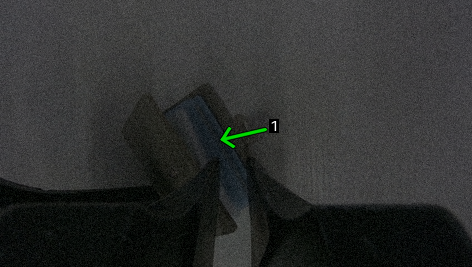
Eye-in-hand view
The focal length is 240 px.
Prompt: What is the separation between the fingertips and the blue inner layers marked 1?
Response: 0.03 metres

